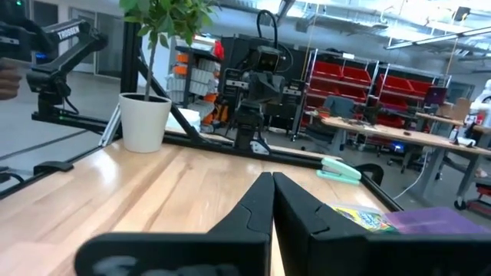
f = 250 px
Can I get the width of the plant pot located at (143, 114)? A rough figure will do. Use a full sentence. The span of the plant pot located at (143, 114) from edge to edge is 11 centimeters.
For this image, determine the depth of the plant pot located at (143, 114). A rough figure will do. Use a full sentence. The image puts the plant pot located at (143, 114) at a depth of 61 centimeters.
